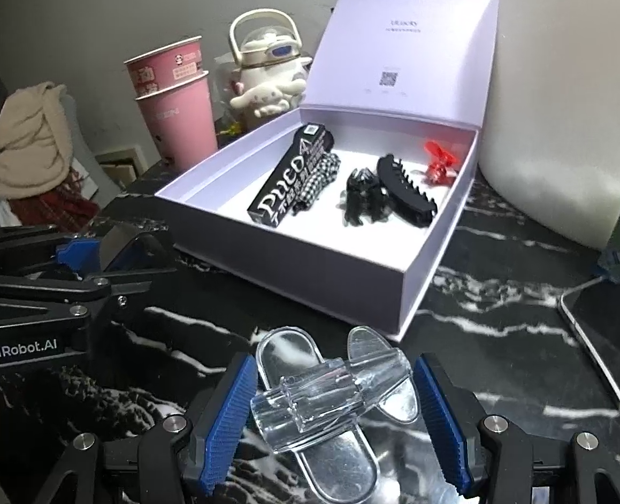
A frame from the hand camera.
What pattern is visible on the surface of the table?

The table has a marble pattern of white veins on a black background.

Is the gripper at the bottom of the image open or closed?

The gripper is open, with its two fingers held apart.

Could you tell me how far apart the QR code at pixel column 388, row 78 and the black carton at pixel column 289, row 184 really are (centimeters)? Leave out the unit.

18.0

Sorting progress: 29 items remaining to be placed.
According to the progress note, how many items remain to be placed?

There are 29 items remaining to be placed.

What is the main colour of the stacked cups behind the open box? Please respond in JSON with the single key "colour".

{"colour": "pink"}

